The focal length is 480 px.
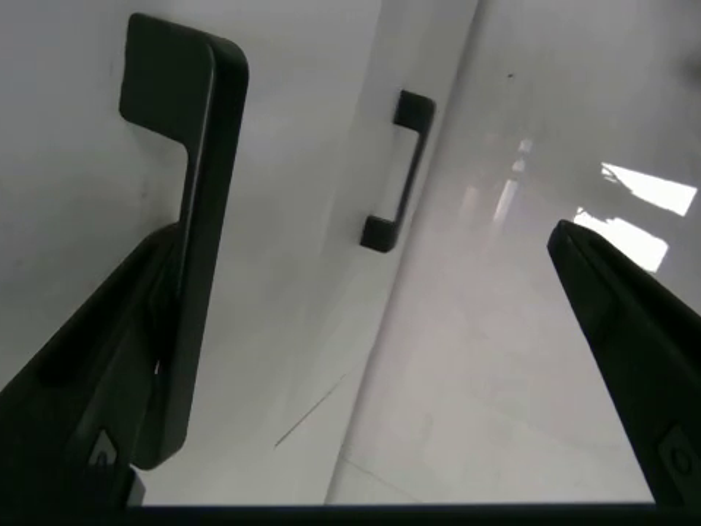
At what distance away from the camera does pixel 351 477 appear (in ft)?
2.012

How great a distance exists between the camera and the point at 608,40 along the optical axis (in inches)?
16.34

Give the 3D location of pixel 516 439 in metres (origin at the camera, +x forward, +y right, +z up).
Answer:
(0.508, 0.174, -0.186)

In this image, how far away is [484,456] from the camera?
0.527m

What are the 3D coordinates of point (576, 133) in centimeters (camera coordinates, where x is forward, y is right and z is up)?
(43.7, 20.1, 11.5)

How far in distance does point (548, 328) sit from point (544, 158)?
0.162m

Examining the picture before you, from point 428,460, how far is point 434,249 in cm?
24.8

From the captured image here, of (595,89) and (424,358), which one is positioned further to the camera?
(424,358)

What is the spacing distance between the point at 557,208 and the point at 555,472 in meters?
0.269

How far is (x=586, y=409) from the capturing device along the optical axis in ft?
1.546

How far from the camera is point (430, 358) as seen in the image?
535 mm

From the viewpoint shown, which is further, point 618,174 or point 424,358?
point 424,358

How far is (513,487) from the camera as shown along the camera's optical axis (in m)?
0.518

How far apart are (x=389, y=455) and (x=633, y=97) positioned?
450 mm

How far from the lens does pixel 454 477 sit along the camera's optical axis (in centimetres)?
54.6

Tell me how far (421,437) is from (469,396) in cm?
8.1

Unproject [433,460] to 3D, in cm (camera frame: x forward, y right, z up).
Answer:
(55.5, 9.5, -22.9)

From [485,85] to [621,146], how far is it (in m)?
0.131

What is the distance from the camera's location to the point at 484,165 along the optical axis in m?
0.475

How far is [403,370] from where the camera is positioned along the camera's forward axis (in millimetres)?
551
